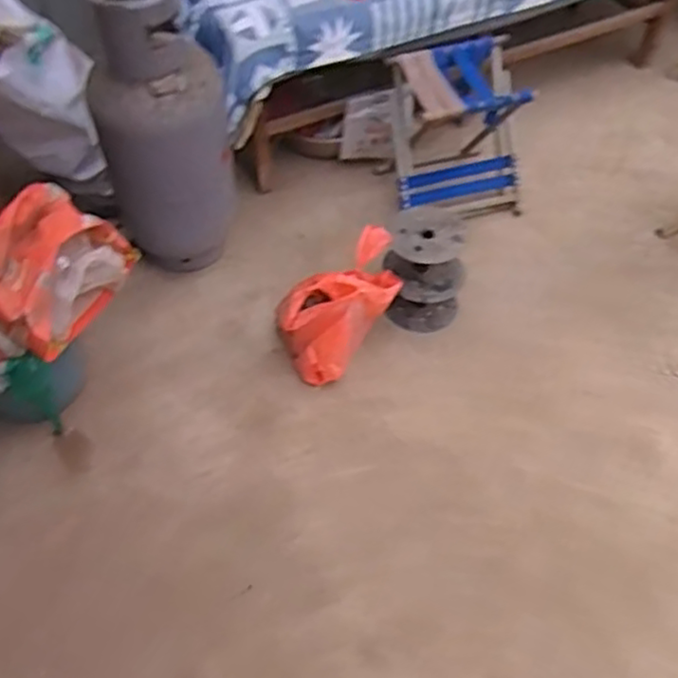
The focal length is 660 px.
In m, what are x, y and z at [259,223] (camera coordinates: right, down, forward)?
(-0.247, -0.327, 2.056)

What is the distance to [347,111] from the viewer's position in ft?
6.808

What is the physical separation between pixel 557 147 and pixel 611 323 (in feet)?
2.493

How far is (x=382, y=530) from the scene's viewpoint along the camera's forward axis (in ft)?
4.651

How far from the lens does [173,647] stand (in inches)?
48.27

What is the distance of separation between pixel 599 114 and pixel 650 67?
0.843ft

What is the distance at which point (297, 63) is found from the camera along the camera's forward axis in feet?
5.934

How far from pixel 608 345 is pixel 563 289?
0.204m

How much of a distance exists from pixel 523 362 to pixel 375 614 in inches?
30.55

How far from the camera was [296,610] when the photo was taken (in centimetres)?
128.6

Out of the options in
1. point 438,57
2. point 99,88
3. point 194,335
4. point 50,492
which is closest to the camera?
point 50,492

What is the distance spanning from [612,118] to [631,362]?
1132 mm

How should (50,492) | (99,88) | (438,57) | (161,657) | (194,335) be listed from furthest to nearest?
(438,57)
(194,335)
(99,88)
(50,492)
(161,657)

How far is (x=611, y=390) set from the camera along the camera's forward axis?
1.673m

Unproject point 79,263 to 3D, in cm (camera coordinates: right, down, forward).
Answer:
(-50.8, -13.8, 128.8)

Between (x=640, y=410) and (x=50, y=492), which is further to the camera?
(x=640, y=410)

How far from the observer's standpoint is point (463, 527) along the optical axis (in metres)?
1.420

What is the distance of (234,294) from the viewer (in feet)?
6.099

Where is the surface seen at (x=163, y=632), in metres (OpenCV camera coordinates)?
(-0.361, 0.605, 1.248)

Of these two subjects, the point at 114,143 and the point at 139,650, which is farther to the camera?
the point at 114,143

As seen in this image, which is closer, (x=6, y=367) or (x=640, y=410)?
(x=6, y=367)

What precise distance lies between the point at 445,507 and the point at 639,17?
1910 mm

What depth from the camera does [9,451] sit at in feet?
4.941
